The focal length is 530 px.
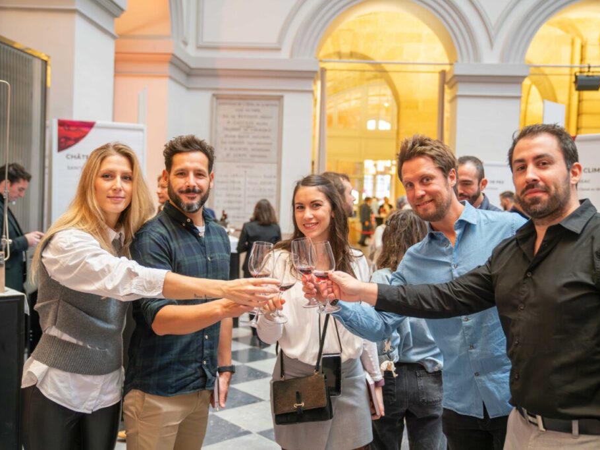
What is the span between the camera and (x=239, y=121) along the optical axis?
29.2 ft

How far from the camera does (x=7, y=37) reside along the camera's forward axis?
17.8ft

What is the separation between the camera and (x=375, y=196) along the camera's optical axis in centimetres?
1528

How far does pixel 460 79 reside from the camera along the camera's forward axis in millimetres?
8493

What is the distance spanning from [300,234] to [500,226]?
31.5 inches

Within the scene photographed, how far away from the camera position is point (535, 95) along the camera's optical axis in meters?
16.0

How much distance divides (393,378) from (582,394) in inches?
42.2

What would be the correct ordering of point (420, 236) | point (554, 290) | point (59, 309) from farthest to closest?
point (420, 236), point (59, 309), point (554, 290)

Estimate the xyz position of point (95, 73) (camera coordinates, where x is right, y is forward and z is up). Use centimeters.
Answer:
(-224, 589, 165)

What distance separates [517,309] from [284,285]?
2.28ft

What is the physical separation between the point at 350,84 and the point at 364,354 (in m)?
13.9

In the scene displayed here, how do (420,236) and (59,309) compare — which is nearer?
(59,309)

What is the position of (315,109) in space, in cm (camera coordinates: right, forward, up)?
(27, 946, 204)

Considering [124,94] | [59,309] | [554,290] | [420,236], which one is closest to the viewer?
[554,290]

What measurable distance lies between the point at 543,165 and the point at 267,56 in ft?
25.3

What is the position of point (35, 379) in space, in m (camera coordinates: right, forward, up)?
(-0.91, 1.86, -0.53)

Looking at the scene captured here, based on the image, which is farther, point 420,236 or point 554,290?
point 420,236

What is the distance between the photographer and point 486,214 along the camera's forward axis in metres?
2.13

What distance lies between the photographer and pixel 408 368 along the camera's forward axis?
2.40 m

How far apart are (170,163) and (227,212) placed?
6.74 metres

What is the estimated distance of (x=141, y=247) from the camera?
197 centimetres

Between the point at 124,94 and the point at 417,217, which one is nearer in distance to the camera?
the point at 417,217

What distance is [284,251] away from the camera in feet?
6.76
